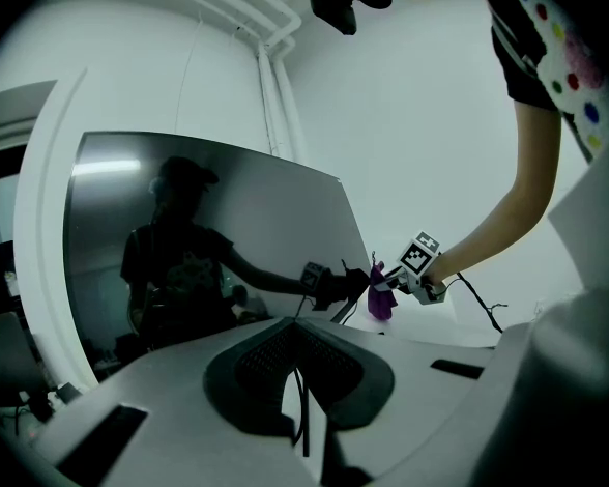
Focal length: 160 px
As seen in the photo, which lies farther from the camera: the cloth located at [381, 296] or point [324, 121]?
Point [324, 121].
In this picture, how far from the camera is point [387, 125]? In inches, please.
28.8 inches.
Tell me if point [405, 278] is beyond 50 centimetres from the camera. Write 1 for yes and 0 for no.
0
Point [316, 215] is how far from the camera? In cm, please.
34.9 centimetres.
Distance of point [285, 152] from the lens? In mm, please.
837 millimetres.
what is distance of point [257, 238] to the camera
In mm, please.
219 millimetres.
